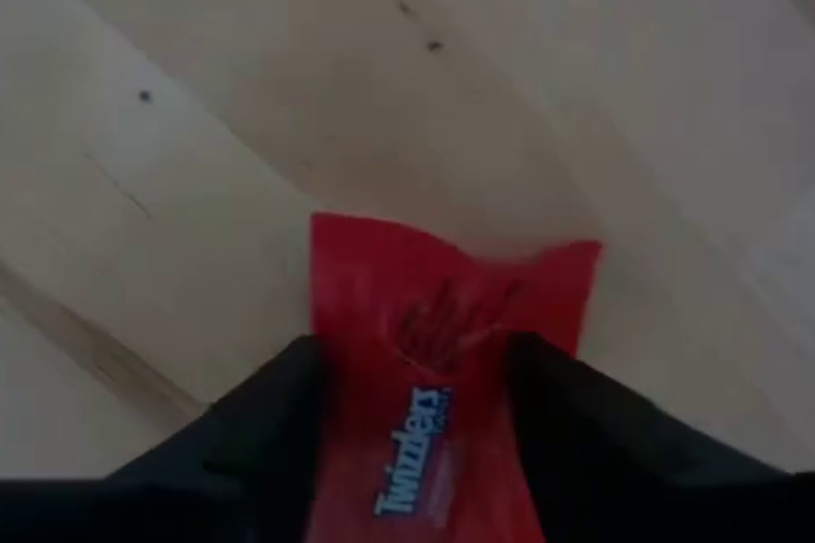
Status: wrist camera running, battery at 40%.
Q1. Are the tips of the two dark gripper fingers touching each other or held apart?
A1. The finger tips are held apart.

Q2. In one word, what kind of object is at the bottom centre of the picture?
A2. Packet

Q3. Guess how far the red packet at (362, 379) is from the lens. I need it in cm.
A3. 9.9 cm

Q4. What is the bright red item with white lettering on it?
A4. It is a Twizzlers candy packet.

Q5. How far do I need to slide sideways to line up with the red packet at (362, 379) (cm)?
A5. Left 0.8 cm

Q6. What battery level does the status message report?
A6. 40%

